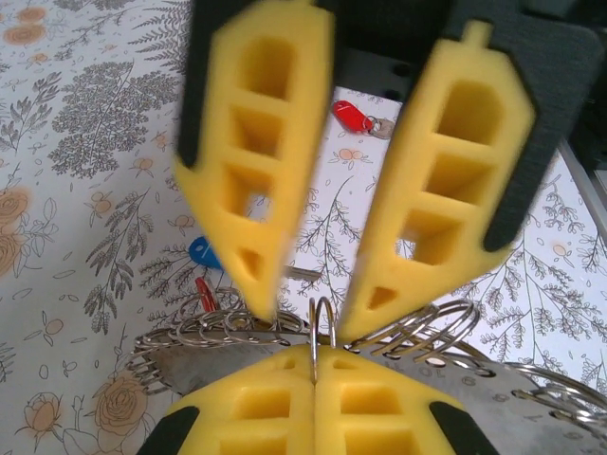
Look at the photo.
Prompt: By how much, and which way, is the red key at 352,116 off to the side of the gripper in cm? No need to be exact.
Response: 4 centimetres to the right

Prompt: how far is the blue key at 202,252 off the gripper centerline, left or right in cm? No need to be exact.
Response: 7 centimetres to the left

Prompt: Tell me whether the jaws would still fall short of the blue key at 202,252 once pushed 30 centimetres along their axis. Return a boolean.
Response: False

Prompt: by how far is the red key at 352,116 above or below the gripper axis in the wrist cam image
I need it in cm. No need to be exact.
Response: 2 centimetres up

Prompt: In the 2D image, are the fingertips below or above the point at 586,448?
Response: Above

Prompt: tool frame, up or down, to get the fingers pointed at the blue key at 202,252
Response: Down

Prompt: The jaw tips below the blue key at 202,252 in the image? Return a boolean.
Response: True

